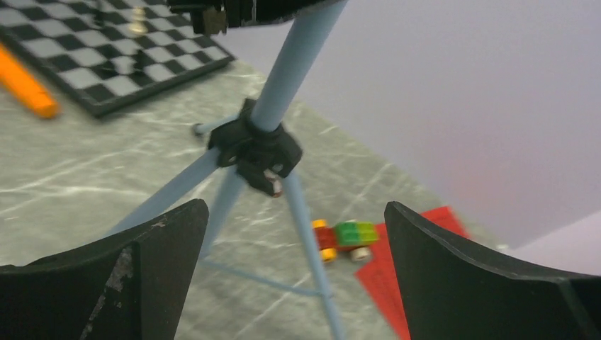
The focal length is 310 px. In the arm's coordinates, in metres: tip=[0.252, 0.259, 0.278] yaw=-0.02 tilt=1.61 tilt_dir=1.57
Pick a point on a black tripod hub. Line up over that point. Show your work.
Black tripod hub: at (257, 150)
Going straight down, the gripper lands at: (192, 338)
Offset right in the image ≈ -0.018 m (measured in the arm's xy plane; from this camera angle, the point appears right of the landing spot)
Offset up in the image ≈ 0.051 m
Image right, in the arm's axes = (cos(yaw), sin(yaw)) = (cos(-0.02), sin(-0.02)) = (1.000, -0.020)
Image up, in the arm's axes = (-sin(yaw), cos(yaw)) = (0.020, 1.000)
Move = offset right × image right + offset up × image up = -0.018 × (1.000, -0.020) + 0.051 × (0.020, 1.000) = (-0.017, 0.051) m
Goal = tip + move = (0.252, 0.259) + (-0.017, 0.051) = (0.235, 0.310) m
Distance to move = √((-0.017)² + 0.051²) = 0.054 m
Lined up before the move (within 0.02 m)? 0.054 ≥ 0.02, so no
